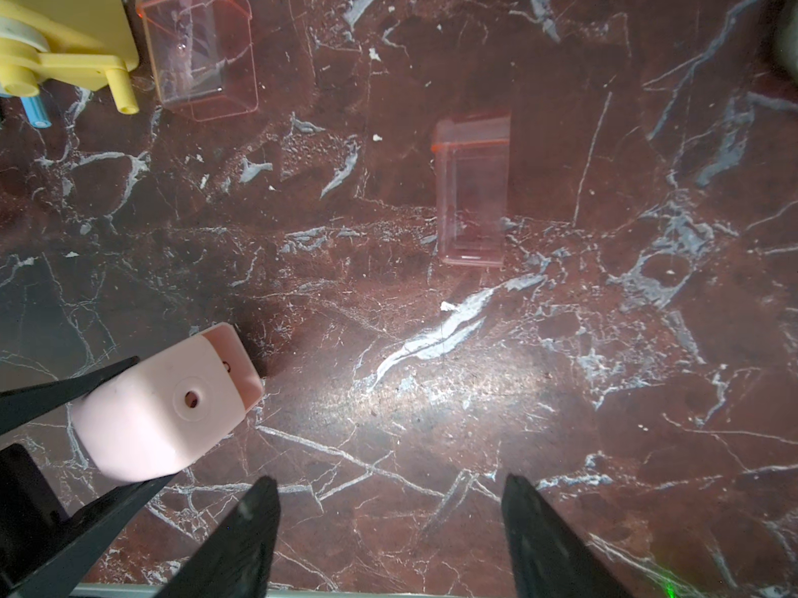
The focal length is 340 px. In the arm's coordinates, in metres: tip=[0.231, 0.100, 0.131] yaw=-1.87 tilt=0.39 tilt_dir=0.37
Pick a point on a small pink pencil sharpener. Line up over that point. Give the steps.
Small pink pencil sharpener: at (155, 416)
Where the gripper would land: (440, 353)
Offset right in the image ≈ -0.124 m
Offset up in the image ≈ -0.012 m
Image right, in the arm's axes = (cos(yaw), sin(yaw)) = (cos(-1.87), sin(-1.87)) = (-0.295, -0.956)
Image up, in the arm's axes = (-sin(yaw), cos(yaw)) = (0.956, -0.295)
Move = offset right · image right + offset up · image up = -0.124 · (-0.295, -0.956) + (-0.012) · (0.956, -0.295) = (0.025, 0.122) m
New position = tip + move = (0.231, 0.100) + (0.025, 0.122) = (0.256, 0.222) m
Length of the move = √(0.025² + 0.122²) = 0.125 m
Lined up before moving (within 0.02 m)? 0.125 ≥ 0.02, so no
